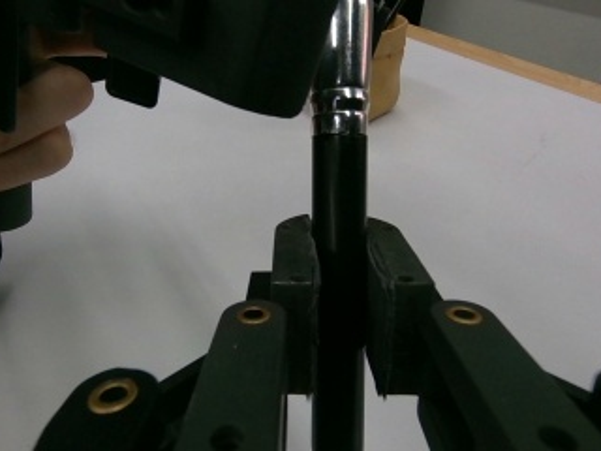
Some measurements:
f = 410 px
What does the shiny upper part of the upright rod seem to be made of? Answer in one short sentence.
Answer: It seems to be made of polished, silvery metal.
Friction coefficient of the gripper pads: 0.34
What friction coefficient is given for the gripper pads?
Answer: 0.34
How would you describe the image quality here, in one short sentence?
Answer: The picture is somewhat soft and grainy, with dim, muted lighting.
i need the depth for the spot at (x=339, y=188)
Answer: Roughly 2.9 in.
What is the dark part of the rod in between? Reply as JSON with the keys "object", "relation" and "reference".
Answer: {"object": "dark part of the rod", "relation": "between", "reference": "the two gripper jaws"}
